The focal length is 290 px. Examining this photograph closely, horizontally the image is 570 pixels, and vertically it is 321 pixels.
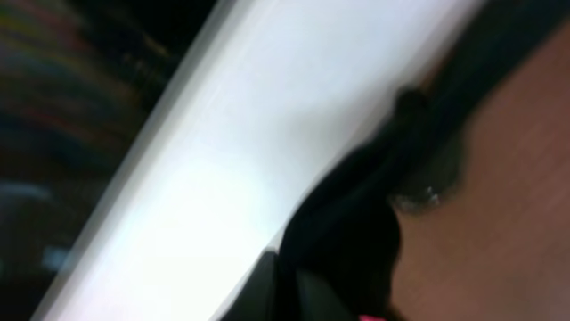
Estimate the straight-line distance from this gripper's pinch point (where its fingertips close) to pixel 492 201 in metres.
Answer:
0.447

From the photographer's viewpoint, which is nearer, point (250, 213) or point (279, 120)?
point (279, 120)

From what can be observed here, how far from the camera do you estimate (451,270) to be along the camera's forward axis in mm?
442

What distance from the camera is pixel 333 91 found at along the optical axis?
21.69 inches

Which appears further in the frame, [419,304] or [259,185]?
[259,185]

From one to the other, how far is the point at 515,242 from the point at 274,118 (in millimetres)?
410

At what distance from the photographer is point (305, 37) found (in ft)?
1.526

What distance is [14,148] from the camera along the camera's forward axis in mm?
549

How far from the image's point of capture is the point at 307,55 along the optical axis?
0.486 metres

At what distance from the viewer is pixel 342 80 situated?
54.7 centimetres

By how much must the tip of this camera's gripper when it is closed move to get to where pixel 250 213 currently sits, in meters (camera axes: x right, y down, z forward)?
(-0.077, 0.081, 0.536)

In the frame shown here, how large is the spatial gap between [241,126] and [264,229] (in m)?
0.291

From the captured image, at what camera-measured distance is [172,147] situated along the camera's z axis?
462 millimetres

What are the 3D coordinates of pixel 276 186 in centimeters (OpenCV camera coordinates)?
(-2.2, 5.5, 62.2)

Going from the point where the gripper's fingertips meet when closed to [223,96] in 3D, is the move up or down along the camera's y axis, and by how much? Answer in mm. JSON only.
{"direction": "up", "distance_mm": 134}

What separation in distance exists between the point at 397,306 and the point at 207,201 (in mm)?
383

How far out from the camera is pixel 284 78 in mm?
488

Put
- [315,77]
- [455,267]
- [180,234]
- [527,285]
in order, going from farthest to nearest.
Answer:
[180,234]
[315,77]
[455,267]
[527,285]

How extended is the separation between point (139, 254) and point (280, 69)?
43.8 cm

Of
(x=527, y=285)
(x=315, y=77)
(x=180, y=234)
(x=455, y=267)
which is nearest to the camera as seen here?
(x=527, y=285)

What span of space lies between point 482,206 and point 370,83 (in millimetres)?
296

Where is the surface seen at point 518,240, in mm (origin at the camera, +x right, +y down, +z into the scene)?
(324, 111, 400)

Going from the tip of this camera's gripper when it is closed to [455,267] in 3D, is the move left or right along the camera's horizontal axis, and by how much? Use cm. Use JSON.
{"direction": "right", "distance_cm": 26.0}

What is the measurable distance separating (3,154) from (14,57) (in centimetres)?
19.1

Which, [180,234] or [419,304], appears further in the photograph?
[180,234]

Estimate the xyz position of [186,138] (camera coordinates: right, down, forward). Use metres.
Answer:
(-0.160, -0.036, 0.464)

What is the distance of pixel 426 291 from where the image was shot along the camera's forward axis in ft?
1.498
